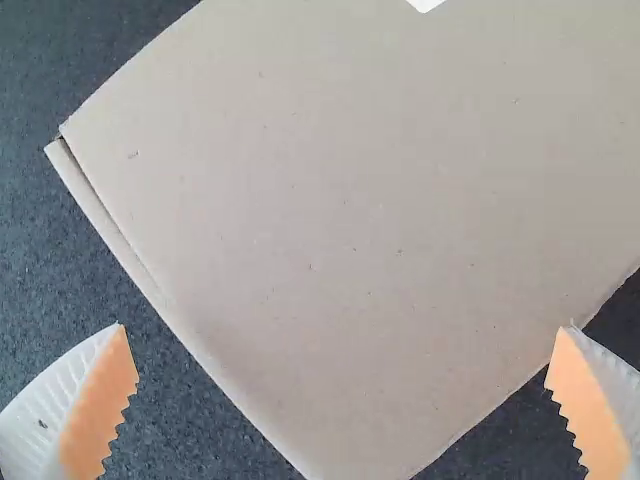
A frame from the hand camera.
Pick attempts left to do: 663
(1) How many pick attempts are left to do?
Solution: 663 pick attempts
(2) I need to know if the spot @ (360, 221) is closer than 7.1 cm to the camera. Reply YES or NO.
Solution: NO
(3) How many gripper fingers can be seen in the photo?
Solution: Two gripper fingers can be seen.
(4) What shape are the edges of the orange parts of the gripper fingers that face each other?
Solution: Jagged, like saw teeth
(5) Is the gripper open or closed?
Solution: Open
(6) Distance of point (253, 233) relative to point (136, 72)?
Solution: 5.5 cm
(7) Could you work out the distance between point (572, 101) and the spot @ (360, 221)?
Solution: 6.7 cm
